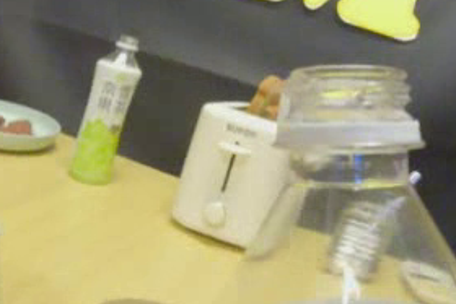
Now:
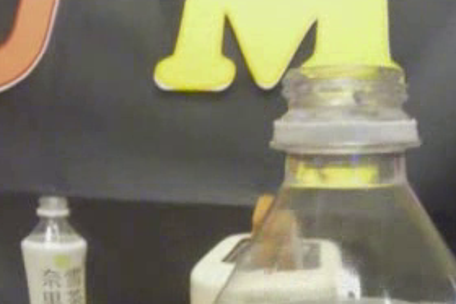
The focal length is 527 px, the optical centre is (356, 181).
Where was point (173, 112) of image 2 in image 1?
[235, 8]
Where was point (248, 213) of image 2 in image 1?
[260, 99]
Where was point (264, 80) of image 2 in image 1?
[310, 2]
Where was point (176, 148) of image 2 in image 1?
[226, 38]
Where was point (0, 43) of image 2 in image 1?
out of view
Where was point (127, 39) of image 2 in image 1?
out of view
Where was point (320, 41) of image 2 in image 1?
out of view
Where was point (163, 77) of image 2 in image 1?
out of view
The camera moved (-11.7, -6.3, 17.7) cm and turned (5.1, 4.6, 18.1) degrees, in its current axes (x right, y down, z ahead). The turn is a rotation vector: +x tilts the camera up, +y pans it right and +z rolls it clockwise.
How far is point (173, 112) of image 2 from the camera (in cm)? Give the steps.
Match in image 1: (235, 8)
Lens distortion: too large to triangulate
Depth ~ 67.1 cm
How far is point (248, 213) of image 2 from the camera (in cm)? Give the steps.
Match in image 1: (260, 99)
Lens distortion: too large to triangulate
Depth ~ 67.8 cm
